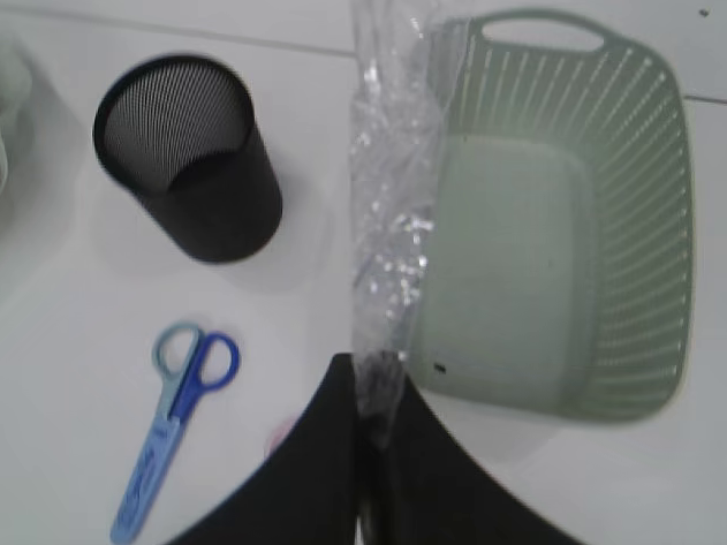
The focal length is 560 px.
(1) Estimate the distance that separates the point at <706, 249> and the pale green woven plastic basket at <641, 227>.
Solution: Measured in 3D, the distance from the point at <706, 249> to the pale green woven plastic basket at <641, 227> is 7.5 cm.
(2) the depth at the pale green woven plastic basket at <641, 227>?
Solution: The estimated depth of the pale green woven plastic basket at <641, 227> from the camera is 31.7 cm.
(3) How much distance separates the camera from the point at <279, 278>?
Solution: The depth at the point at <279, 278> is 36.9 cm.
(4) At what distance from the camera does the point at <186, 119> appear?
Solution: The point at <186, 119> has a depth from the camera of 34.3 cm.
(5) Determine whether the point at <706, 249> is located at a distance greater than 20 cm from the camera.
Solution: Yes
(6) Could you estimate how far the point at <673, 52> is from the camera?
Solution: Seen from the camera, the point at <673, 52> lies at a depth of 40.6 cm.
